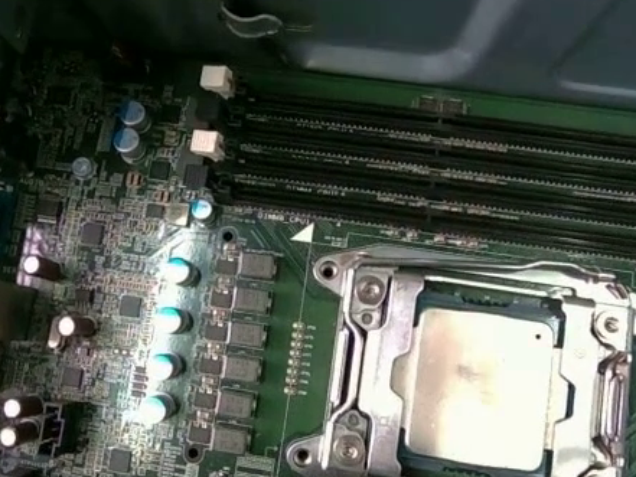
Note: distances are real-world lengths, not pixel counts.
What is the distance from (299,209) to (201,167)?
0.111ft

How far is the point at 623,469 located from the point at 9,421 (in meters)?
0.178

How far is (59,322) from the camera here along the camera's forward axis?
0.526 ft

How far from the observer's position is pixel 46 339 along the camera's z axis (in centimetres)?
17.0

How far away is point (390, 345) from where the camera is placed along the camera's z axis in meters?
0.165

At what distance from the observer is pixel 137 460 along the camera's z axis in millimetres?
164

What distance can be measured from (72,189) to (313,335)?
0.294 feet

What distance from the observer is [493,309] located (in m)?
0.169

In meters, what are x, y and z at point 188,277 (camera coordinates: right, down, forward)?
(-0.039, 0.012, 0.167)

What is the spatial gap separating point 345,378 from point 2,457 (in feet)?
0.351

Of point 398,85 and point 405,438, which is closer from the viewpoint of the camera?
point 405,438

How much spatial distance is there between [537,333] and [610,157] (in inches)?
2.36

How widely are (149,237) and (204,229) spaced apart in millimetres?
18

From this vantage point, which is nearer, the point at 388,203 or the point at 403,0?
the point at 403,0

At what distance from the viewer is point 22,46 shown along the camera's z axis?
14.7 cm

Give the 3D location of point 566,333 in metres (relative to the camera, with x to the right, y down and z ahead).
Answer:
(0.070, 0.027, 0.165)

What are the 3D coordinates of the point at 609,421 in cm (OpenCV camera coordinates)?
(8.2, 5.2, 16.3)

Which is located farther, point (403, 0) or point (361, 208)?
point (361, 208)

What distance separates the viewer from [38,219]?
176 millimetres

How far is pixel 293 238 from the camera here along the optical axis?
17.7 centimetres

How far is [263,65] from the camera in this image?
18.7 centimetres
